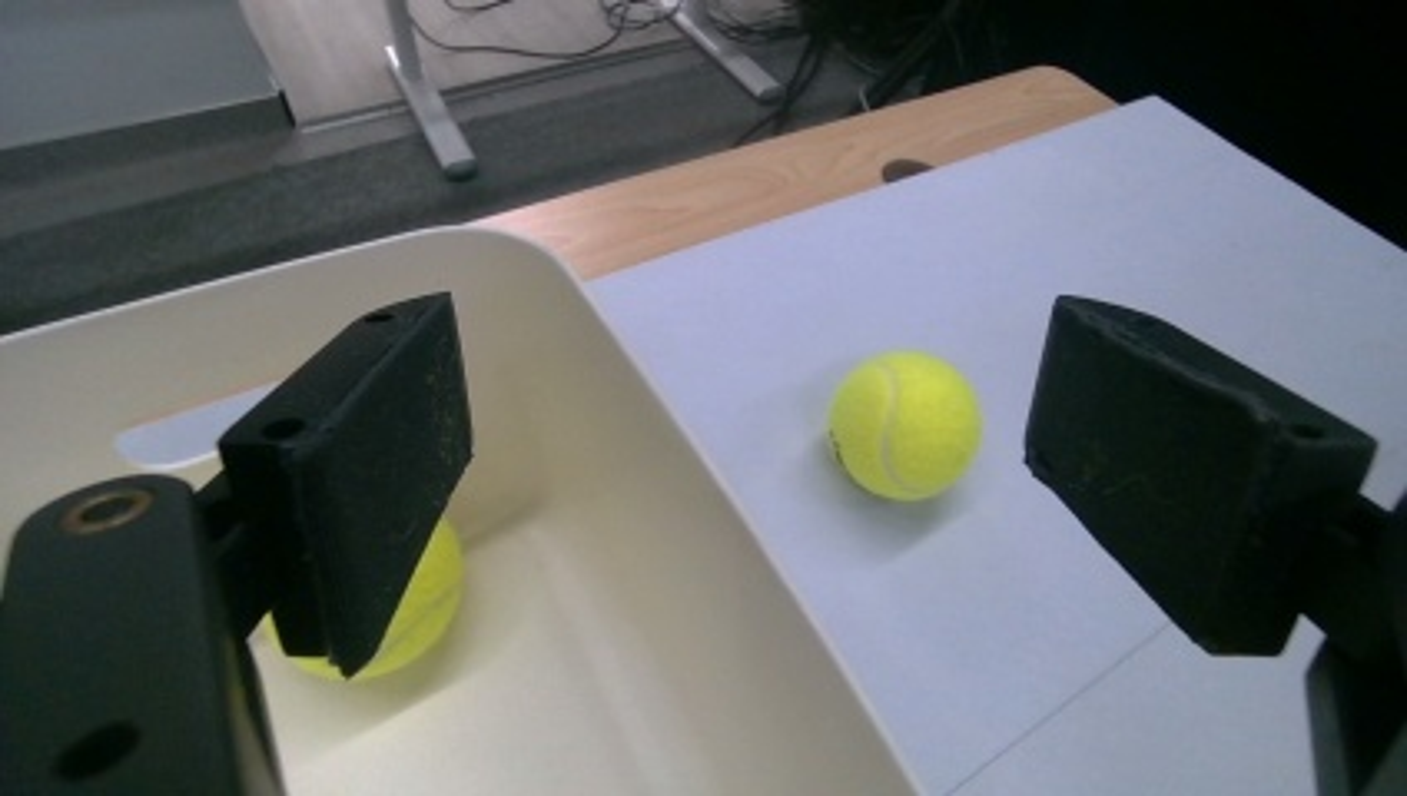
the object at (904, 426), width
[m] Digits only.
0.063
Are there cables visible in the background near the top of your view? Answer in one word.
Yes
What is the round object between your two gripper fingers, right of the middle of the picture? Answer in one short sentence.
It is a yellow tennis ball.
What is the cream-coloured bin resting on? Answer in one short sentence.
The bin is resting on a table.
